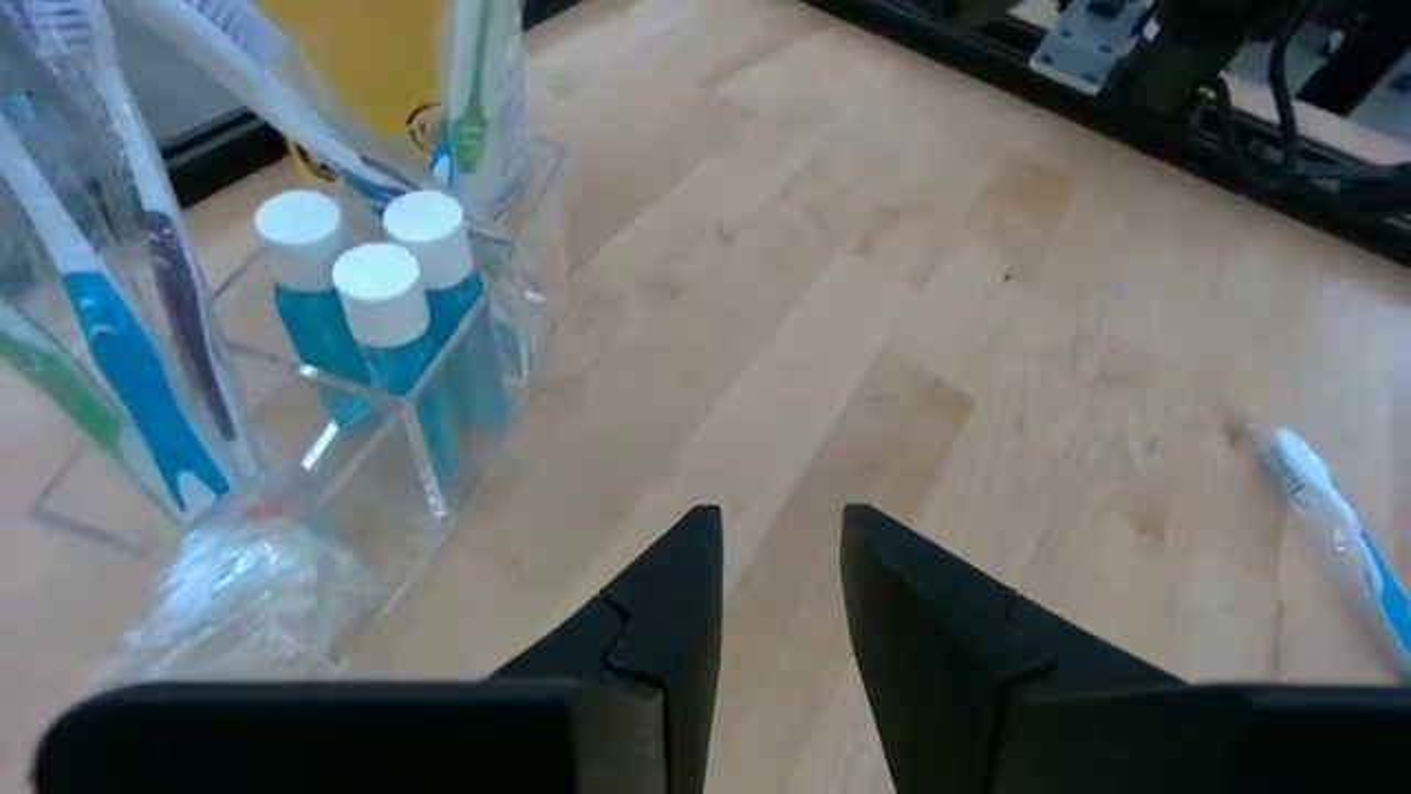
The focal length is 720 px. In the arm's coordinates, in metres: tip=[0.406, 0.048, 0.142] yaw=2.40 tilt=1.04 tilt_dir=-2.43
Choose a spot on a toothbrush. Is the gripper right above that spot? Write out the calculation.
Toothbrush: at (1301, 475)
Going straight down, the gripper lands at: (661, 752)
Gap right in the picture ≈ 0.275 m
Gap up in the picture ≈ 0.116 m
Picture right, in the arm's axes = (cos(yaw), sin(yaw)) = (cos(2.40), sin(2.40)) = (-0.737, 0.675)
Picture up, in the arm's axes = (-sin(yaw), cos(yaw)) = (-0.675, -0.737)
Move = gap right * picture right + gap up * picture up = 0.275 * (-0.737, 0.675) + 0.116 * (-0.675, -0.737) = (-0.281, 0.100) m
New position = tip + move = (0.406, 0.048) + (-0.281, 0.100) = (0.125, 0.148) m
Length of the move = sqrt((-0.281)^2 + 0.100^2) = 0.298 m
Lined up (within 0.02 m)? 0.298 >= 0.02, so no
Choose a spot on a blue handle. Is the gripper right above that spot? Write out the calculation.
Blue handle: at (120, 342)
Going straight down, the gripper lands at: (661, 752)
Gap right in the picture ≈ -0.134 m
Gap up in the picture ≈ 0.053 m
Picture right, in the arm's axes = (cos(yaw), sin(yaw)) = (cos(2.40), sin(2.40)) = (-0.737, 0.675)
Picture up, in the arm's axes = (-sin(yaw), cos(yaw)) = (-0.675, -0.737)
Move = gap right * picture right + gap up * picture up = -0.134 * (-0.737, 0.675) + 0.053 * (-0.675, -0.737) = (0.063, -0.130) m
New position = tip + move = (0.406, 0.048) + (0.063, -0.130) = (0.469, -0.082) m
Length of the move = sqrt(0.063^2 + (-0.130)^2) = 0.144 m
Lined up (within 0.02 m)? 0.144 >= 0.02, so no
